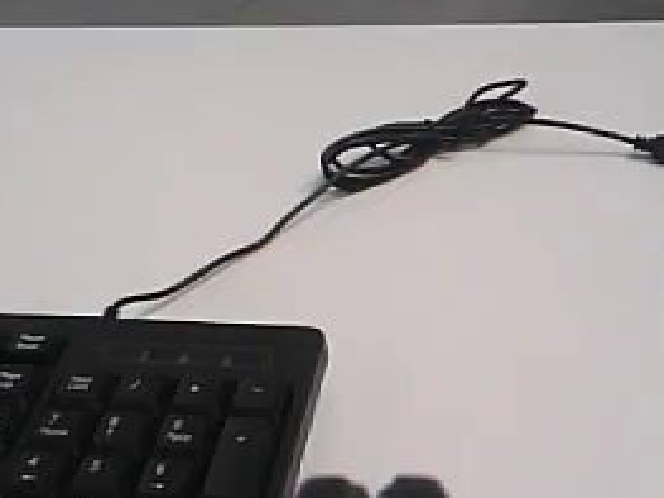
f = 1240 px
In this picture, how far from the camera is the surface at (36, 8) (mm)? Format: JSON
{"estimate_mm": 1244}
How far does the surface at (589, 281) lie from the point of view of this shot (mm)? Format: JSON
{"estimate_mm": 468}
When you look at this picture and think about how far things are from the camera, which would you say is nearer, the surface at (109, 251) or the surface at (379, 377)? Format: JSON
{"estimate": "surface at (379, 377)"}
What depth does the camera see the surface at (592, 438) at (mm)? Format: JSON
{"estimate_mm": 392}
What depth would a depth sensor at the camera report for the surface at (397, 357) (mm)? Format: JSON
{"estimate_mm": 435}
